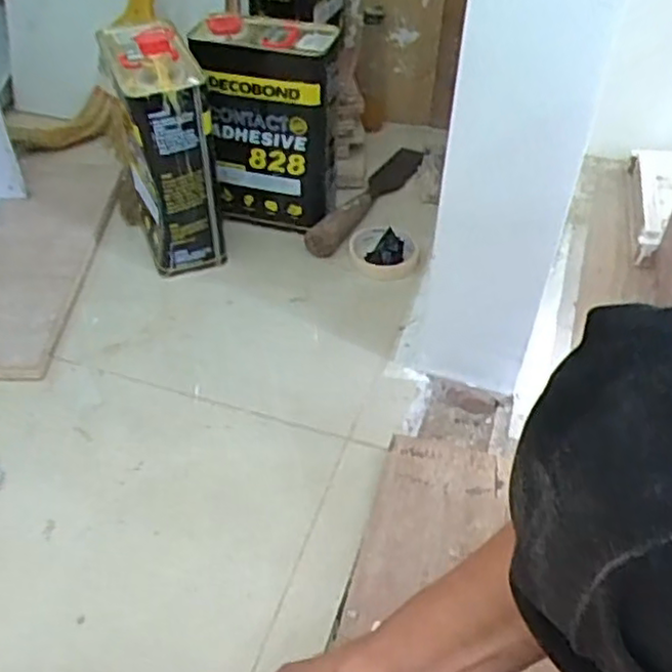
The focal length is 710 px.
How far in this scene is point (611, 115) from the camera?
0.941 meters

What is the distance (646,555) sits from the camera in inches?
6.26

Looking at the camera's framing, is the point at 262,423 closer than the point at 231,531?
No

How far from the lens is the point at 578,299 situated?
0.886 meters

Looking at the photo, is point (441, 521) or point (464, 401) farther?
point (464, 401)

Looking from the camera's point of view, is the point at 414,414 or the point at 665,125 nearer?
the point at 414,414

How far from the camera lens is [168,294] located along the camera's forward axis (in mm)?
864

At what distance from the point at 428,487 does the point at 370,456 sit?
86 millimetres

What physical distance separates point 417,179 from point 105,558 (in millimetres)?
697

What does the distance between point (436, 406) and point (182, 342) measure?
29.5 cm

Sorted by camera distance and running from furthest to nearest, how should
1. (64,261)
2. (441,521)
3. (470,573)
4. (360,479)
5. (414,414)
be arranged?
(64,261) > (414,414) > (360,479) > (441,521) > (470,573)

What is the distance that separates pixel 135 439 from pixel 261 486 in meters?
0.137

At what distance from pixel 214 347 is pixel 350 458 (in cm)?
21.5

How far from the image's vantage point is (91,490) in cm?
65.7

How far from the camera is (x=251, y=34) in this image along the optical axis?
85.5cm

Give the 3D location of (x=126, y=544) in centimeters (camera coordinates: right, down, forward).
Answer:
(-18.2, 18.1, 61.6)

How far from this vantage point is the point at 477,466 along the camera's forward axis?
64.4cm

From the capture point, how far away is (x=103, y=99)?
43.43 inches

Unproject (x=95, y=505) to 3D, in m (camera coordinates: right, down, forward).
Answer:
(-0.219, 0.154, 0.645)

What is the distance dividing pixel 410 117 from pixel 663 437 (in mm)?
1102

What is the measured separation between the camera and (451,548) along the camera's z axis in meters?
0.580

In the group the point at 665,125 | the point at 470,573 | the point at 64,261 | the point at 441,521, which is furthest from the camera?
the point at 665,125

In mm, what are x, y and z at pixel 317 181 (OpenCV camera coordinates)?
(-24, -199, 913)
